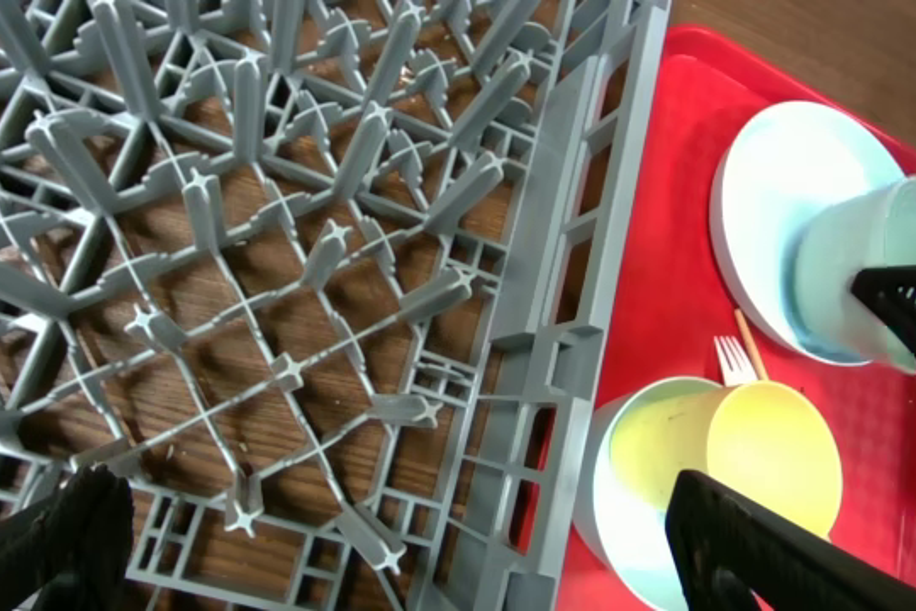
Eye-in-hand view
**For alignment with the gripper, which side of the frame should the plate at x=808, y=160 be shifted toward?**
left

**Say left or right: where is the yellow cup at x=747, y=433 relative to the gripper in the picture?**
right

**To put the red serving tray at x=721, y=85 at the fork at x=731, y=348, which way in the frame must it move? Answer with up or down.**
down

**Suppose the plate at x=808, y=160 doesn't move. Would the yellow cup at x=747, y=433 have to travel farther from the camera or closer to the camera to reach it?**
farther

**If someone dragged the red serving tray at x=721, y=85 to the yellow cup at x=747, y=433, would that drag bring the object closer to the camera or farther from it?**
closer

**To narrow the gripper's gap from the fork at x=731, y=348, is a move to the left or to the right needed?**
right

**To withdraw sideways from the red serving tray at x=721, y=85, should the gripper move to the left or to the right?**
left

